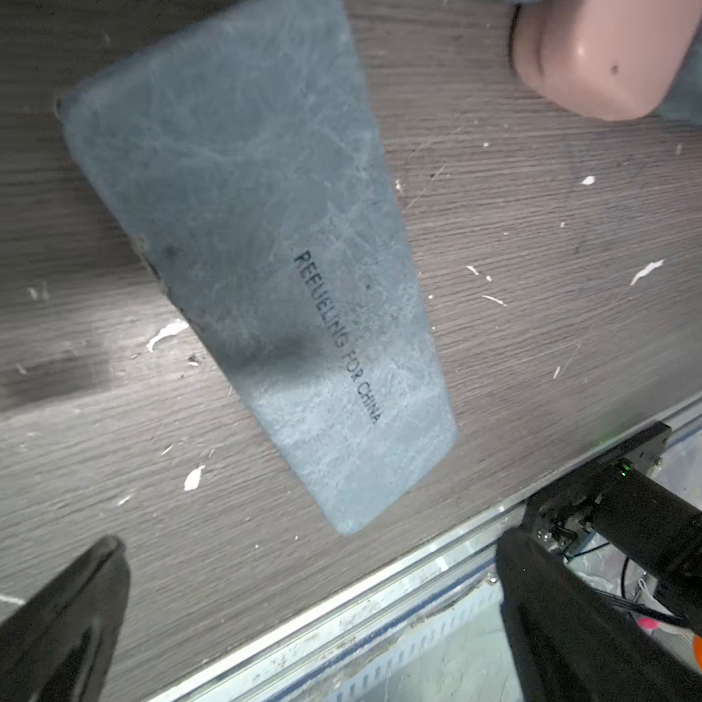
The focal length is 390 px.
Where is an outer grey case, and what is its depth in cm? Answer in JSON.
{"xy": [224, 142], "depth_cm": 8.1}
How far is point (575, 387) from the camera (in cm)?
27.5
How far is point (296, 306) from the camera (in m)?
0.10
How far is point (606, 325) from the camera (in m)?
0.26
